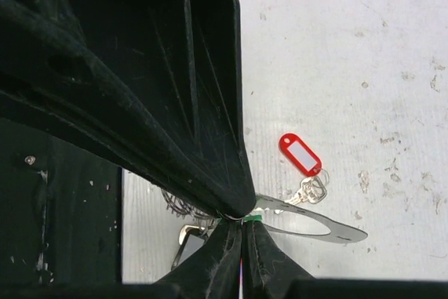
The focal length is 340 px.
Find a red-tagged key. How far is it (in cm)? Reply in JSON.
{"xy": [302, 156], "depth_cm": 32.5}
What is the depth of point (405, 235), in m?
0.322
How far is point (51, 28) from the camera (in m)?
0.064
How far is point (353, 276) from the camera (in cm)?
31.0
